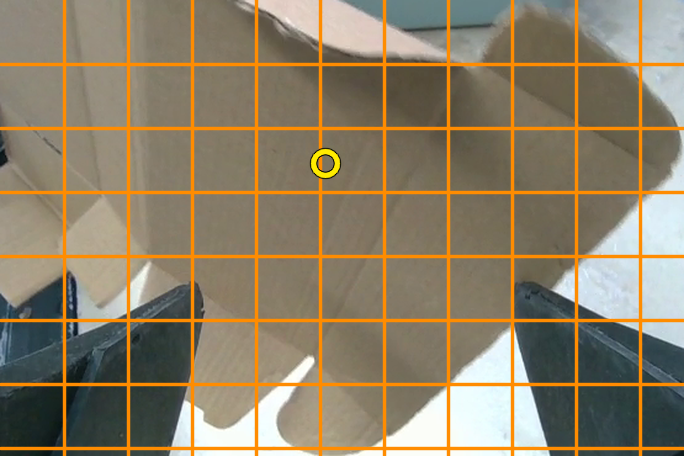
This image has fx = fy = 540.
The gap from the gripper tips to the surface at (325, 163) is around 3.4 cm.
